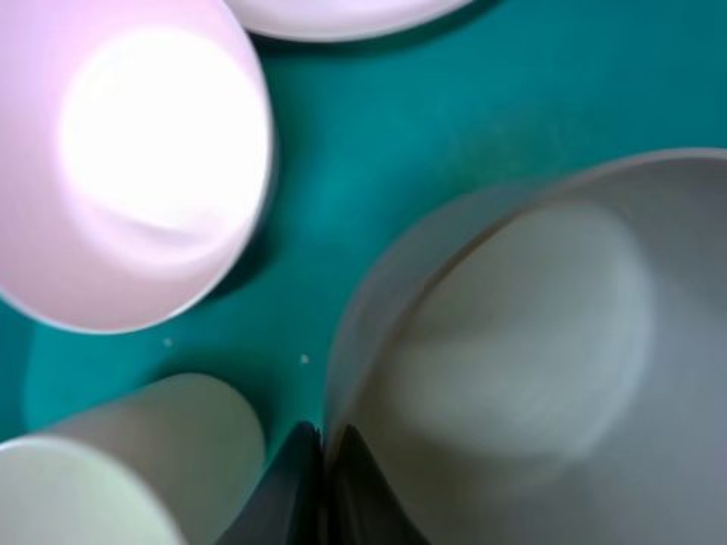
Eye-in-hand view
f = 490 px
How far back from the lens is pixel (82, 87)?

6.8 in

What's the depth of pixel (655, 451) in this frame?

5.2 in

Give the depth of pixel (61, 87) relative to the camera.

6.7 in

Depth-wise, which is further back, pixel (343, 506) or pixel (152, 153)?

pixel (152, 153)

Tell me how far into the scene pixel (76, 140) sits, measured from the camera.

7.1 in

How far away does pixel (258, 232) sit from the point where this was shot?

7.5 in

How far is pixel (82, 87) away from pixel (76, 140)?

0.8 in

